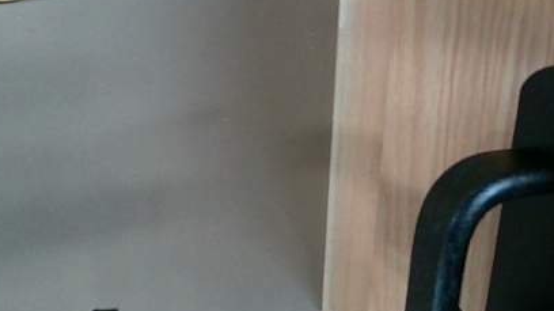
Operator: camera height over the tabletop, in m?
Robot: Approximately 0.353 metres
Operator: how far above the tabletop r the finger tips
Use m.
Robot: Approximately 0.215 metres
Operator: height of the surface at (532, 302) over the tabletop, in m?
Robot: Approximately 0.253 metres
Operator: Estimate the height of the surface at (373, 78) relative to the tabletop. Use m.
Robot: Approximately 0.061 metres
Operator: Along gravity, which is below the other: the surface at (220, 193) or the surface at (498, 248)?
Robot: The surface at (220, 193)
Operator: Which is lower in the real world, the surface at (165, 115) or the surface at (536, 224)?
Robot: The surface at (165, 115)
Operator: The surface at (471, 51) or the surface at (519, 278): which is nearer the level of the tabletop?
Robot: The surface at (471, 51)
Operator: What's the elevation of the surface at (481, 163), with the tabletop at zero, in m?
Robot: Approximately 0.247 metres
